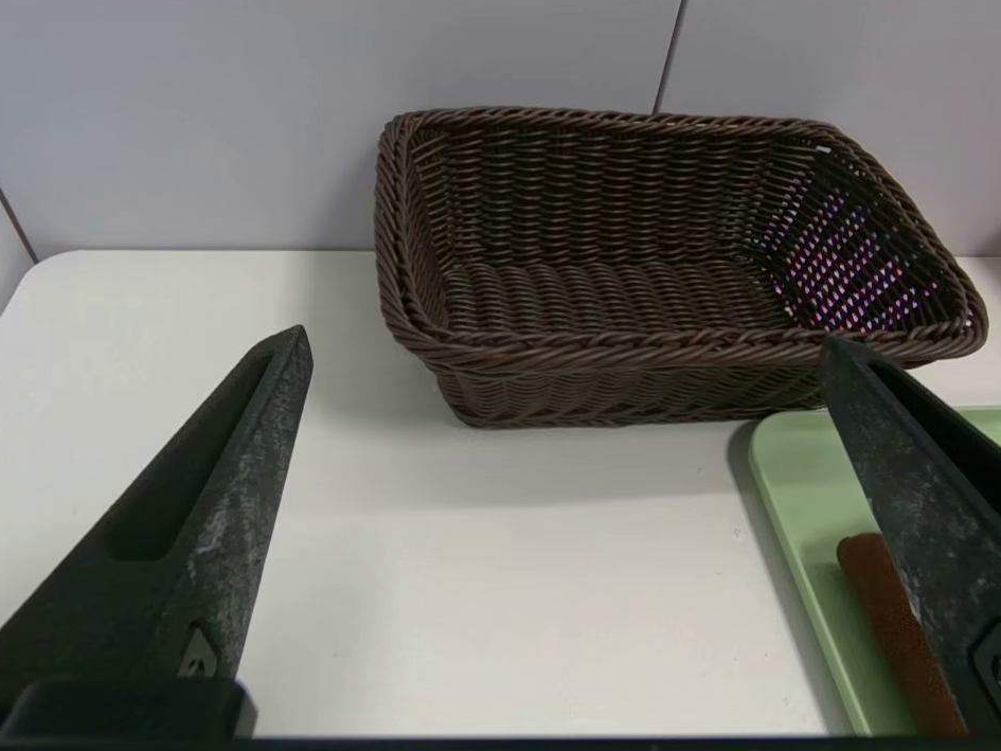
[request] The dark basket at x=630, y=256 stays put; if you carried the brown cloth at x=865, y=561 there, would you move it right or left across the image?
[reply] Left
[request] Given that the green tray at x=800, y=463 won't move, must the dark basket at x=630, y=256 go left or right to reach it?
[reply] Right
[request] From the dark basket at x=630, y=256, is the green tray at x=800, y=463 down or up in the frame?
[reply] Down
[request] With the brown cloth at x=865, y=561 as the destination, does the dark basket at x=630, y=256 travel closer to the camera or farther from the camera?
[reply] Closer
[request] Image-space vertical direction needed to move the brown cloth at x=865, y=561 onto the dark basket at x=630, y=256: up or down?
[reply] Up
